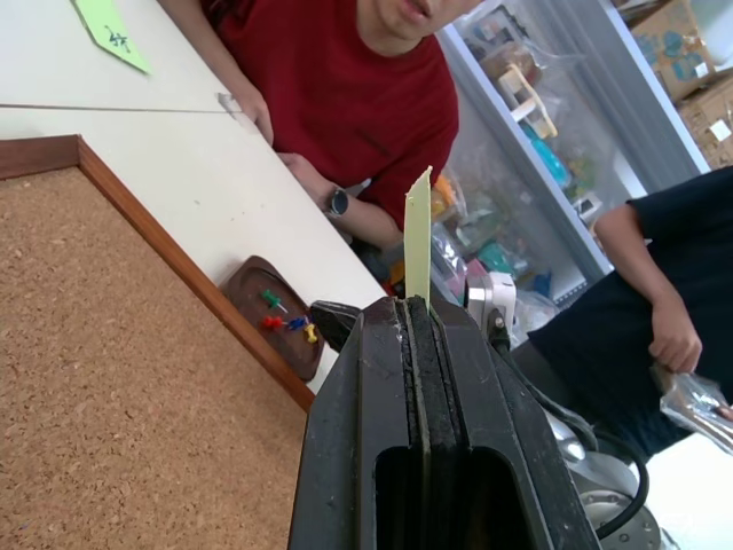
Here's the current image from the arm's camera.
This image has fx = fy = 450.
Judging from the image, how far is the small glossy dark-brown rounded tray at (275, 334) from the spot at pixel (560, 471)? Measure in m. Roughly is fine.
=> about 0.27 m
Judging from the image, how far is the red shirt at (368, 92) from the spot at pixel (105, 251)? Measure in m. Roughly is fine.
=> about 0.61 m
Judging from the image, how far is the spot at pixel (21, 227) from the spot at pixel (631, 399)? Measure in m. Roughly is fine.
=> about 1.00 m
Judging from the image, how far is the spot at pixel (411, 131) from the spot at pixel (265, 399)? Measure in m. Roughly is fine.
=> about 0.66 m
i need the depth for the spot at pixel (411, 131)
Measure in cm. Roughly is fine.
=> about 81 cm
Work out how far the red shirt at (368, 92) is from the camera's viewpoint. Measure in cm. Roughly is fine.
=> about 74 cm
